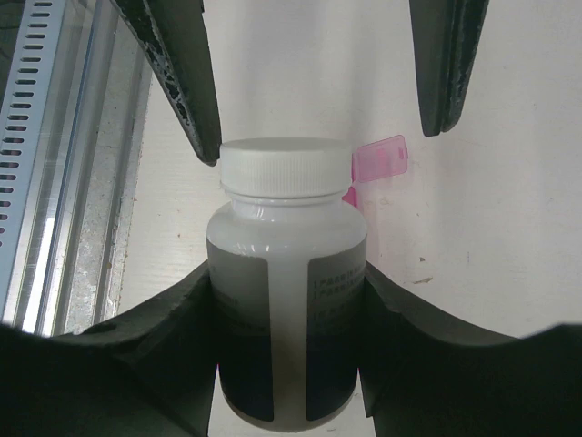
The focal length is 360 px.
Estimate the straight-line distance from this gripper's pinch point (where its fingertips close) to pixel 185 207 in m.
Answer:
0.159

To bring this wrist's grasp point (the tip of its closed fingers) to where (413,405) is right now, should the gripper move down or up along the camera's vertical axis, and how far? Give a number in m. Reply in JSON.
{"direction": "down", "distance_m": 0.020}

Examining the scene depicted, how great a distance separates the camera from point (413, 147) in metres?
0.289

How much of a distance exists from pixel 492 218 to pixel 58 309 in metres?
0.347

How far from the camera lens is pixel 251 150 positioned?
0.091 metres

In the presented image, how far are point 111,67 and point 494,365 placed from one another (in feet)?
1.166

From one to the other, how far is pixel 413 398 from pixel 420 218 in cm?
22.4

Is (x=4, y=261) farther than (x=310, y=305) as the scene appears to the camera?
Yes

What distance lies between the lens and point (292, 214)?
0.094 meters

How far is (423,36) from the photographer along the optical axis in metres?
0.106

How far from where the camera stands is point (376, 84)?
0.300 meters

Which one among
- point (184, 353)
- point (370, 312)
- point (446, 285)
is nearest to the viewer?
point (184, 353)

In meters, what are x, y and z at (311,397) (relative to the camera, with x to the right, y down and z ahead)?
(0.006, 0.053, 0.107)

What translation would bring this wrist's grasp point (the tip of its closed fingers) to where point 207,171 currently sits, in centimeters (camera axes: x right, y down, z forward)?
(-6.7, -5.8, 13.7)

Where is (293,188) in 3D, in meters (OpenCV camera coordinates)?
(0.000, -0.008, 0.091)

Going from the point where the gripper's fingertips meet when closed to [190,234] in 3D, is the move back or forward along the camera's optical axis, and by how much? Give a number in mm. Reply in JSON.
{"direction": "forward", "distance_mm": 128}

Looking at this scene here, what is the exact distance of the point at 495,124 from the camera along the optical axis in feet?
0.960

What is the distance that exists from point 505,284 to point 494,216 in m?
0.053

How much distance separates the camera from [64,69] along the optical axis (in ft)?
1.011

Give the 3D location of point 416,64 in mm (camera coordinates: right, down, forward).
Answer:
(41, -52, 116)

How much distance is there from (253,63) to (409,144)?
5.91 inches

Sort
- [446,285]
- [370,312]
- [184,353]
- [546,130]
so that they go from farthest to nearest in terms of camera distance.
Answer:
[546,130] > [446,285] > [370,312] > [184,353]

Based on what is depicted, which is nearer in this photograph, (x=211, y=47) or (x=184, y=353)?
(x=184, y=353)

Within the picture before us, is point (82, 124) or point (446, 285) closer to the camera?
point (446, 285)

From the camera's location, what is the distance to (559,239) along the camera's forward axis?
0.275 meters

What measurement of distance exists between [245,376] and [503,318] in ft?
0.774

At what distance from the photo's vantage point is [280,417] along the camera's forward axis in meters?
0.108
